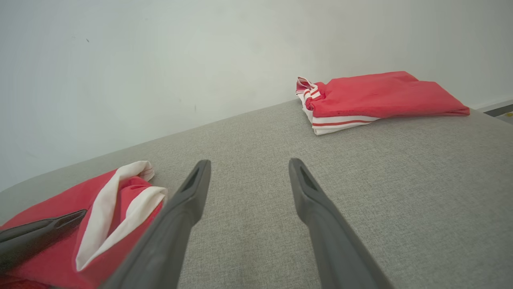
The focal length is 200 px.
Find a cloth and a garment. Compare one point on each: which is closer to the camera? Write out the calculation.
Cloth: at (118, 197), depth: about 19.3 cm
Garment: at (348, 102), depth: about 26.6 cm
Comparison: 19.3 < 26.6
Answer: cloth
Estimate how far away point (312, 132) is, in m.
0.29
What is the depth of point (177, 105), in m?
0.58
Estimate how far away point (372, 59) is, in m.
0.56
